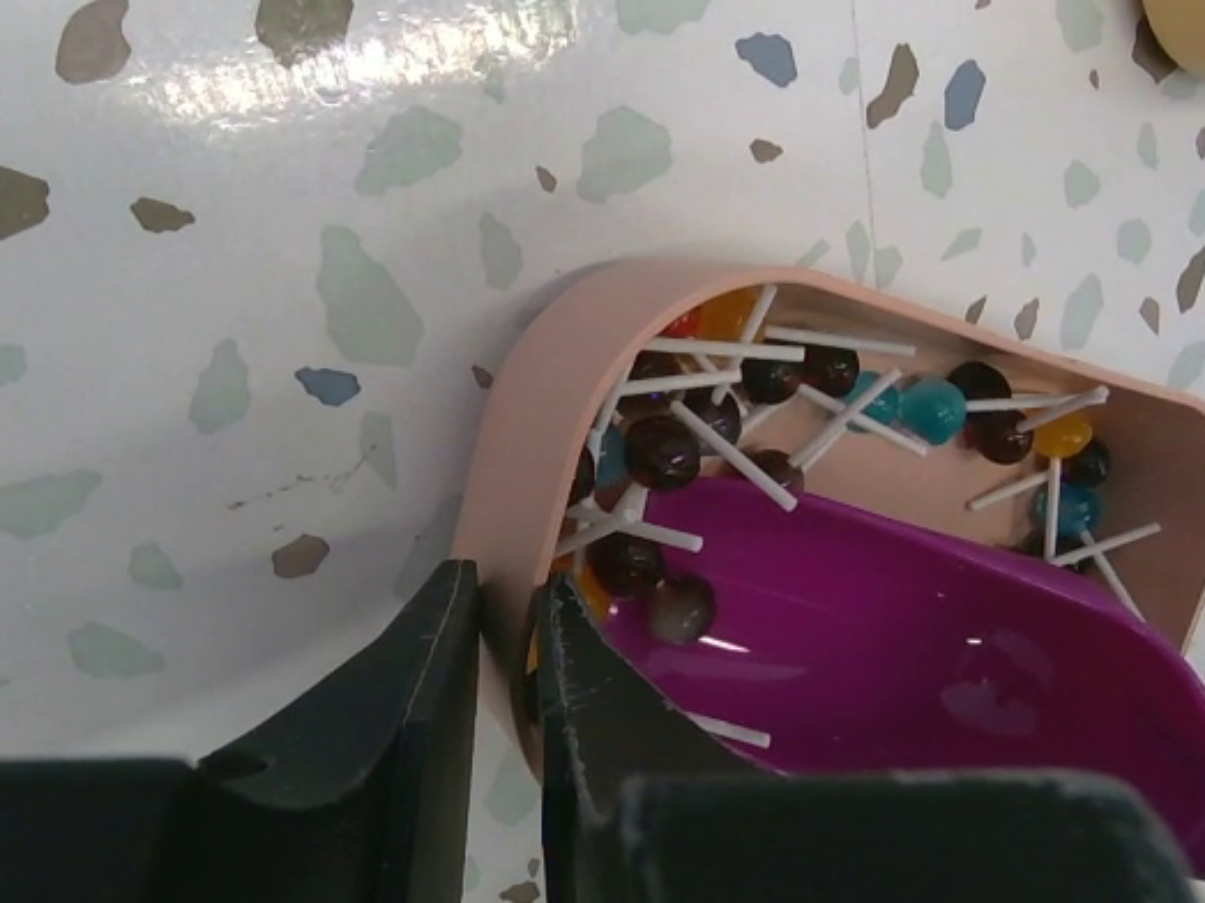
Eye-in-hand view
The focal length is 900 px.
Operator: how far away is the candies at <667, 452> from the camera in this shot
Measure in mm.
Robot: 173 mm
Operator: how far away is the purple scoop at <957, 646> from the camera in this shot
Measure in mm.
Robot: 191 mm
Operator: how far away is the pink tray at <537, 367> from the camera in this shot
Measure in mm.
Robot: 153 mm
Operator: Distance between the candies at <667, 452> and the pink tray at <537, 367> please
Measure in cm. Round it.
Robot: 3 cm
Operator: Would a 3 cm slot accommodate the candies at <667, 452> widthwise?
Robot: yes
